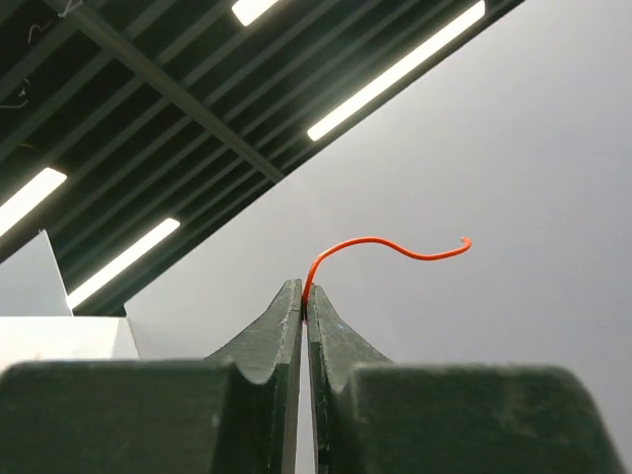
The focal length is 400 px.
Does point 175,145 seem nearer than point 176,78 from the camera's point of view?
No

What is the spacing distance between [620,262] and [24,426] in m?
0.536

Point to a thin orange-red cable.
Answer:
(391, 245)

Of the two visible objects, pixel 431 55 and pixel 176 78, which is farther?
pixel 431 55

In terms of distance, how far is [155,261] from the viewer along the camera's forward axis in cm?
259.4

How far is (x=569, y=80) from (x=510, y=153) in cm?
11.2

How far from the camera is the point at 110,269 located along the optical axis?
7.606 feet

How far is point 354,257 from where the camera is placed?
552mm

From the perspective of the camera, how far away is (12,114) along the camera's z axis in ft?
4.682

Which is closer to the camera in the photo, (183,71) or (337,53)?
(183,71)

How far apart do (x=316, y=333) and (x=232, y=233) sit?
0.565 m

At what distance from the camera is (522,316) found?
456 mm

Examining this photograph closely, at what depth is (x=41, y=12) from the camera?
120.4 centimetres

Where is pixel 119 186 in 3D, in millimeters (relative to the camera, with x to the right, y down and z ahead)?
(-975, -249, 1951)

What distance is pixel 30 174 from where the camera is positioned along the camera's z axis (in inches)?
63.75

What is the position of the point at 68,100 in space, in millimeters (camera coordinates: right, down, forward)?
(-958, -529, 1515)

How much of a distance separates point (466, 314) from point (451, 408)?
487 millimetres

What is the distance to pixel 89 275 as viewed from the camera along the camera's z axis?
228.2 centimetres
